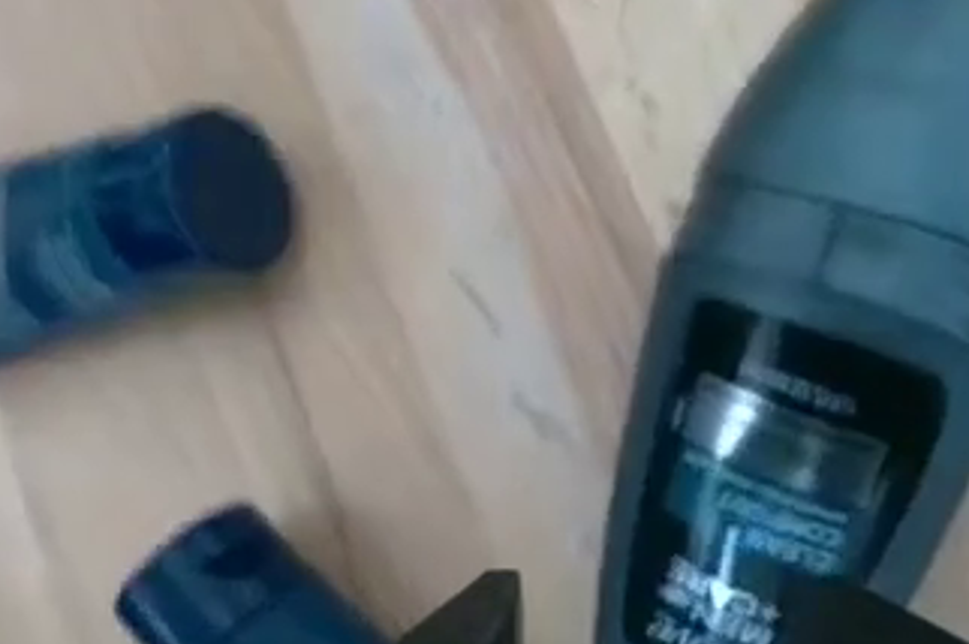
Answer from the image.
> Can the camera see the grey roll-on deodorant right now? Return JSON.
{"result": true}
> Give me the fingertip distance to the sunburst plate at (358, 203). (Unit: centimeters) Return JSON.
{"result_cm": null}
